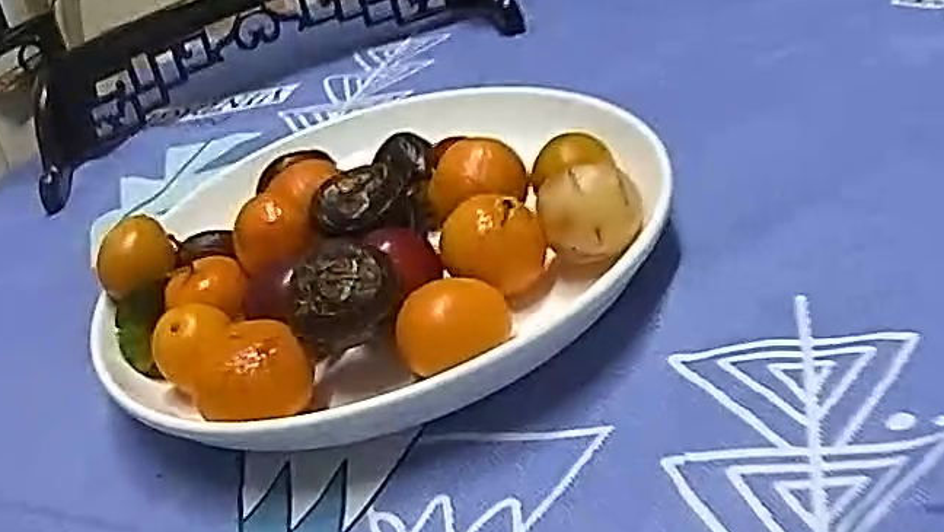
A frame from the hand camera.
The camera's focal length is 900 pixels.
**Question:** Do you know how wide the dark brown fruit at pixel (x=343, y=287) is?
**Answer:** Somewhere near 40 mm.

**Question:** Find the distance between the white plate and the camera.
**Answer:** That's 270 mm.

